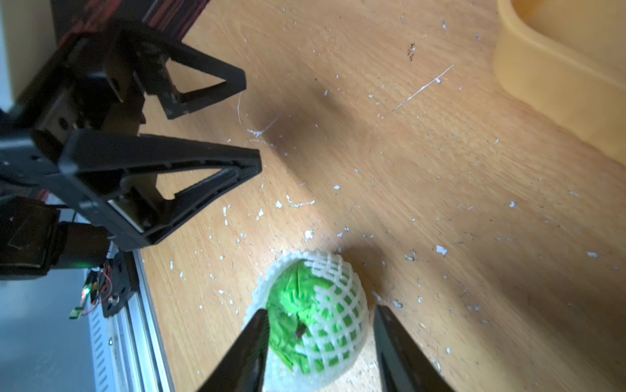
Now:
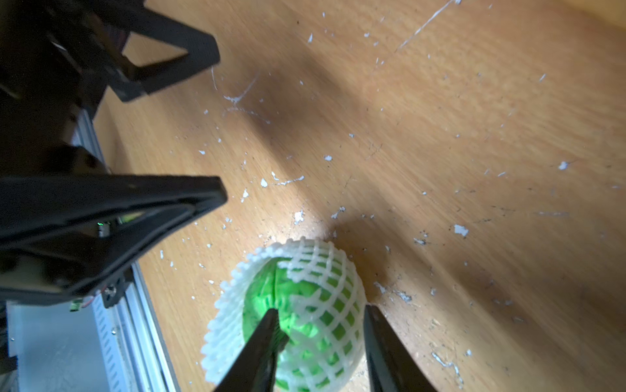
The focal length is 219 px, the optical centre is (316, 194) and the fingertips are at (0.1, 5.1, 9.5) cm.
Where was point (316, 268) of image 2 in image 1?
[330, 270]
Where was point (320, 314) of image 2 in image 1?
[334, 304]
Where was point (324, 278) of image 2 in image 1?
[337, 278]
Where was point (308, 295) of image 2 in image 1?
[326, 288]
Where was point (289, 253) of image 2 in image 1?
[310, 257]
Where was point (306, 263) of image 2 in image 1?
[324, 266]
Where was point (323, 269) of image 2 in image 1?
[336, 272]
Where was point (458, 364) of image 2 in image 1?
[439, 361]
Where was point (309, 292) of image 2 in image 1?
[327, 286]
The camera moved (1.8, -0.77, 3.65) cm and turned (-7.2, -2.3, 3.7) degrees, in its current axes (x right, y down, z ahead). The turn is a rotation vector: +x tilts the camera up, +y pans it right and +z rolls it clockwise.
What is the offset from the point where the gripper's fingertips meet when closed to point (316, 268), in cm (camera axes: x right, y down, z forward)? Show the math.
In image 1: (330, 270)
Lens distortion: small
Corrected for the turn = (330, 270) rotated by (7.2, 2.3, -3.7) degrees = (342, 239)
Shift in y = 239 − 268 = -29 px
Pixels from centre = 239 − 194 = 45 px
Depth = (focal length × move down − pixels from centre × move ahead) ÷ shift = (219 × (-0.77) − 45 × 3.65) ÷ (-29) = (-168.63 − 164.25) ÷ (-29) = -332.88 ÷ (-29) = 11.5 cm
Right of the camera ≈ 0.0 cm
Down from the camera ≈ 3.6 cm
Offset = (right, down, depth) − fingertips = (0.0, 3.6, 11.5) − (0.1, 5.1, 9.5) = (-0.1, -1.5, 2.0) cm
Between the fingers? no
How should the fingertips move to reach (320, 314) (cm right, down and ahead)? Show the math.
In image 1: (334, 304)
Lens distortion: small
Corrected for the turn = (334, 304) rotated by (7.2, 2.3, -3.7) degrees = (348, 270)
Shift in y = 270 − 314 = -44 px
Pixels from centre = 270 − 194 = 76 px
Depth = (focal length × move down − pixels from centre × move ahead) ÷ shift = (219 × (-0.77) − 76 × 3.65) ÷ (-44) = (-168.63 − 277.4) ÷ (-44) = -446.03 ÷ (-44) = 10.1 cm
Right of the camera ≈ 0.2 cm
Down from the camera ≈ 5.2 cm
Offset = (right, down, depth) − fingertips = (0.2, 5.2, 10.1) − (0.1, 5.1, 9.5) = (0.1, 0.1, 0.6) cm
Between the fingers? yes
